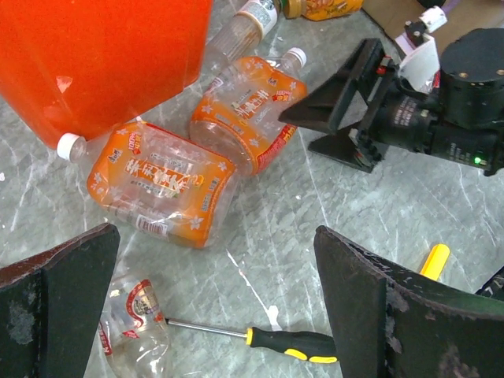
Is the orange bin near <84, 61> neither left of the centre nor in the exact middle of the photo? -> no
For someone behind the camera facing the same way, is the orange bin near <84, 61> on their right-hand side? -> no
